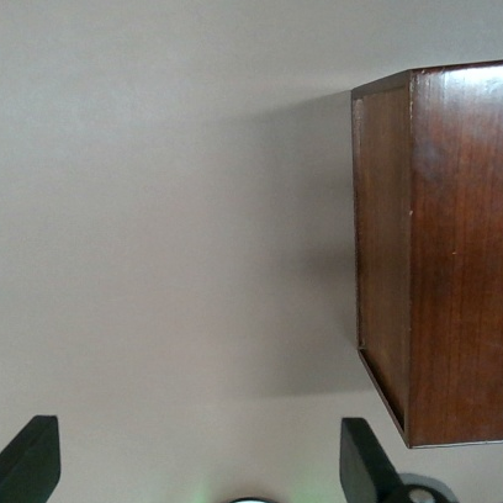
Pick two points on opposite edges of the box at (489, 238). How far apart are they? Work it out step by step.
True span ≈ 33.9 cm
Endpoints: (485, 64), (494, 441)
Span in the image = √((494 - 485)² + (441 - 64)²) = 377 px
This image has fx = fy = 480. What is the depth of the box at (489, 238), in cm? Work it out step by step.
Depth = focal length · true span / span in the image = 480 · 33.9 / 377 = 43.2 cm
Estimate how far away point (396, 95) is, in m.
0.412
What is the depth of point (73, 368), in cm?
67.9
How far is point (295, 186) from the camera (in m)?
0.605
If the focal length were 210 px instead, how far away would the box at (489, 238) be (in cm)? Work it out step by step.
Depth = focal length · true span / span in the image = 210 · 33.9 / 377 = 18.9 cm
